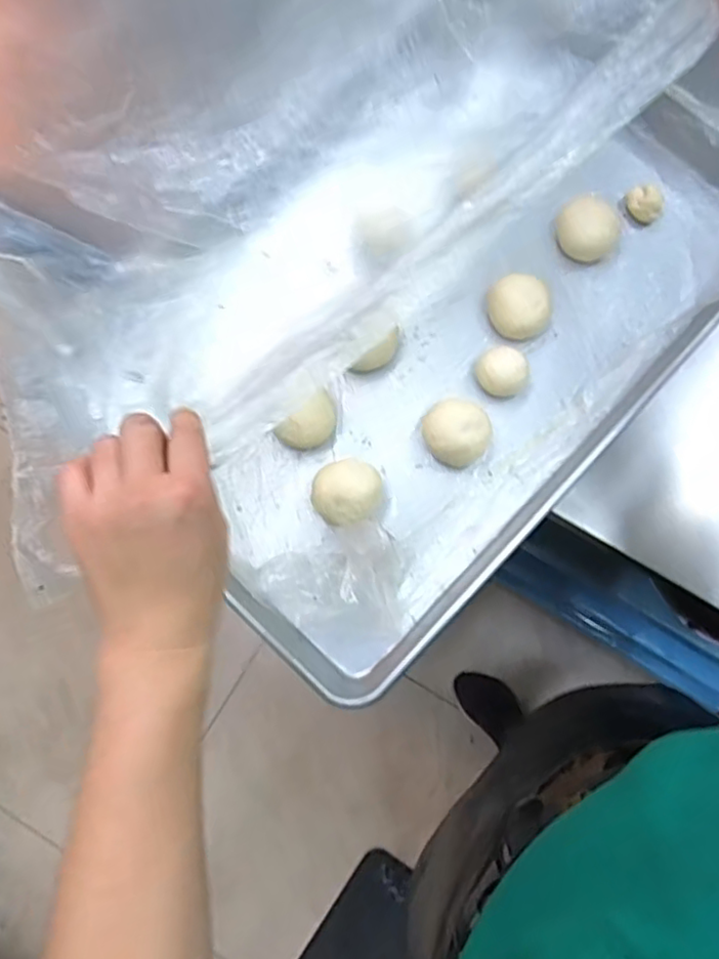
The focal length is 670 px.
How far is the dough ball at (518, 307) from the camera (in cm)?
60.4
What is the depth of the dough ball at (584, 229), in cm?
62.7
